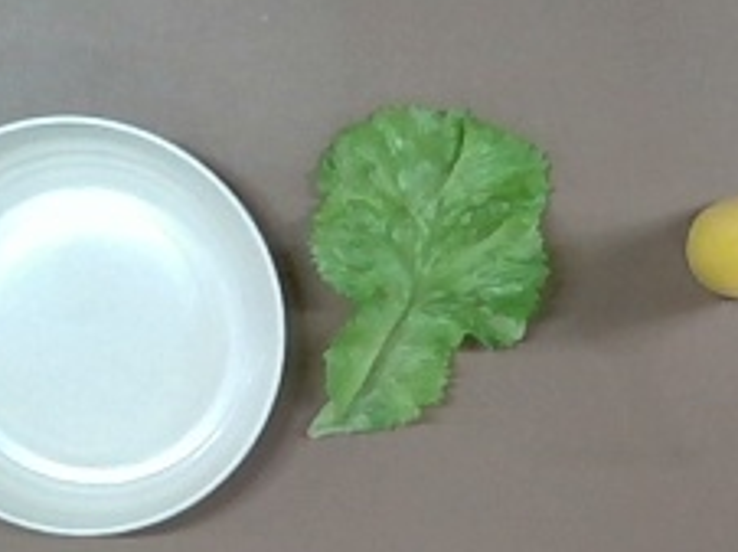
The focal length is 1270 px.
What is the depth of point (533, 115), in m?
0.609
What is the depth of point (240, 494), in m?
0.637
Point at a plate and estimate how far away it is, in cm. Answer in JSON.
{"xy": [73, 292], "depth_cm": 61.6}
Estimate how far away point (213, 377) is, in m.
0.617
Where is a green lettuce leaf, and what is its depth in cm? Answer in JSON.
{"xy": [429, 194], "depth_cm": 59.4}
